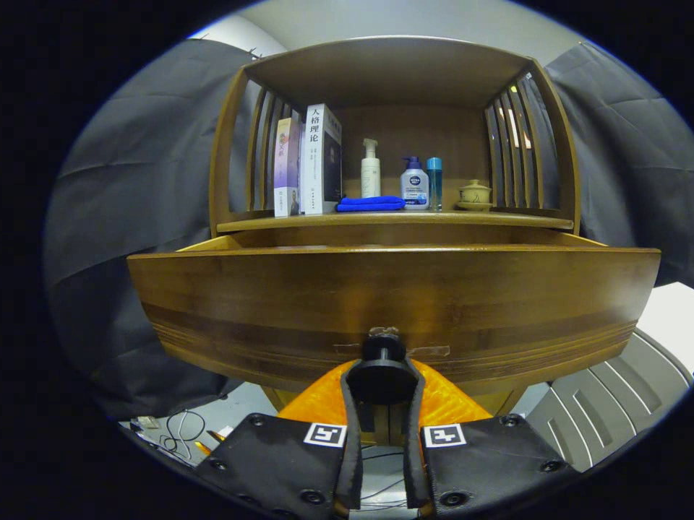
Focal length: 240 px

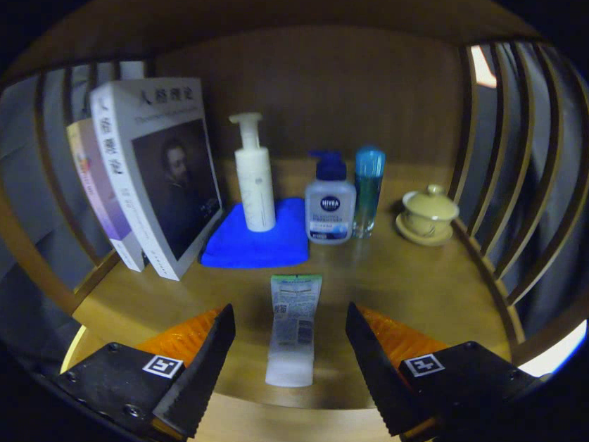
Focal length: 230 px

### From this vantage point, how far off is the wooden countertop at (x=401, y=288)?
227 mm

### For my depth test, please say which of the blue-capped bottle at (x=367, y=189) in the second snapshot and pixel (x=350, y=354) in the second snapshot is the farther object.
the blue-capped bottle at (x=367, y=189) in the second snapshot

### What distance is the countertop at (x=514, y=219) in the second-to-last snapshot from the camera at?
239 mm

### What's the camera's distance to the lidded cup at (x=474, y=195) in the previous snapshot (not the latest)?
448 mm

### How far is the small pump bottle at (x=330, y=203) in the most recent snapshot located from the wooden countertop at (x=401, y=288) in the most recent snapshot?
138 mm

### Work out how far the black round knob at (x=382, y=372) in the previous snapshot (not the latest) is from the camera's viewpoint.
105 mm

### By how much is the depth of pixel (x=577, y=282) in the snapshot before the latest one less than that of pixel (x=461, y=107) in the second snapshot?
144 mm

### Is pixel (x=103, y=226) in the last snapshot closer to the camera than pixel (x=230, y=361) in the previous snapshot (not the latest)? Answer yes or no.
no

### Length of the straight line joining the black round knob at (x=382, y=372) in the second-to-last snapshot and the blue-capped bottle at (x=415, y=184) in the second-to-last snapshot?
458 mm

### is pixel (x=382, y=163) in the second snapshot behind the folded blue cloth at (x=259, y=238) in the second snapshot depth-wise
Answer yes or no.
no

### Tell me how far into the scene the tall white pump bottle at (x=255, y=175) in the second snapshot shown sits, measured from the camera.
275 mm

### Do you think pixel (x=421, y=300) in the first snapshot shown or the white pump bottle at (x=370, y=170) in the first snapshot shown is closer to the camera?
pixel (x=421, y=300) in the first snapshot shown

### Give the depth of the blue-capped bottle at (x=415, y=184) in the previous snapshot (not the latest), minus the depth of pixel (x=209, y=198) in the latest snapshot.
141 mm

